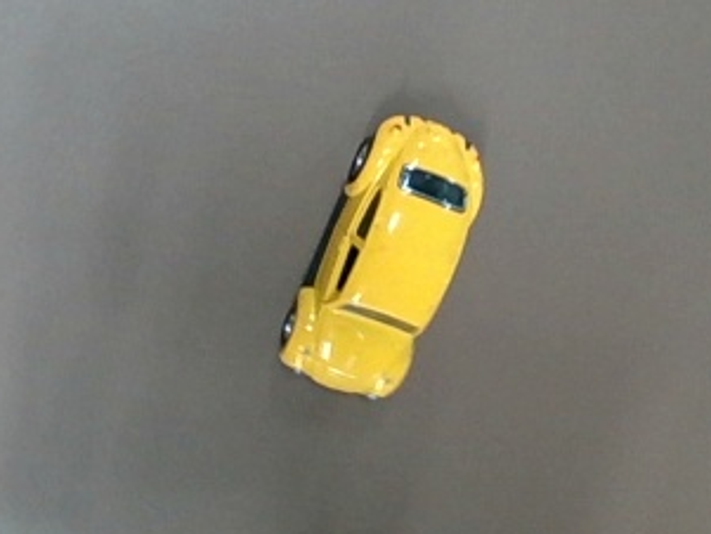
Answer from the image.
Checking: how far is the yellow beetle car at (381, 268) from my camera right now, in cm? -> Approximately 32.7 centimeters.
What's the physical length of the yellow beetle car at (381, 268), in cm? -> That's around 10.7 centimeters.
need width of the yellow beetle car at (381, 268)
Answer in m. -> Roughly 0.050 meters.
